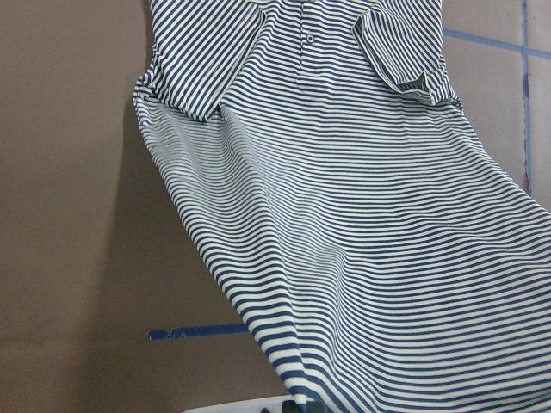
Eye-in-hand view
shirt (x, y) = <345, 216>
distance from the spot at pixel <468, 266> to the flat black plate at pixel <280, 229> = not in frame
